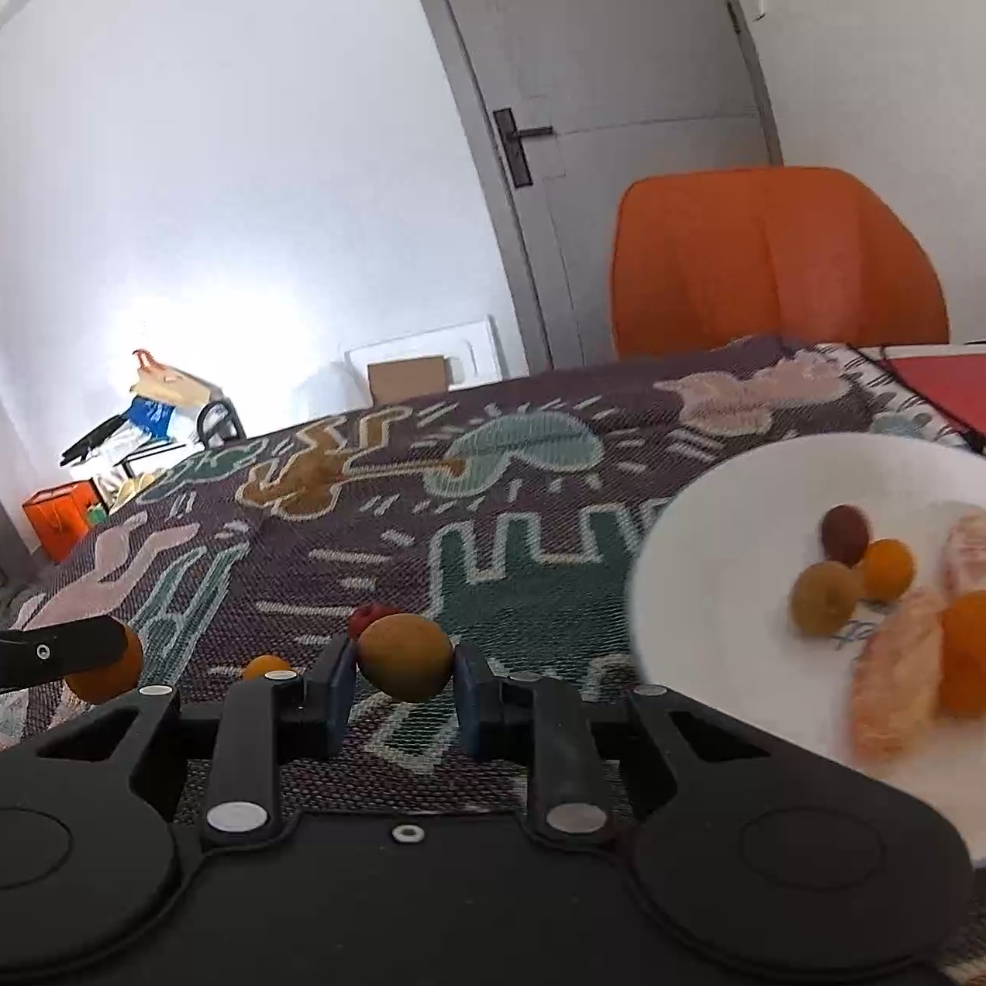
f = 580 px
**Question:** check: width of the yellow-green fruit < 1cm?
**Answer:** No.

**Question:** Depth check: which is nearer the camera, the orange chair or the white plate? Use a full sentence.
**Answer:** Looking at the orange chair and the white plate, what sits nearer the lens is the white plate.

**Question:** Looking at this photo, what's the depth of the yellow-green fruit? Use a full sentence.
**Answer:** The image puts the yellow-green fruit at a depth of 12cm.

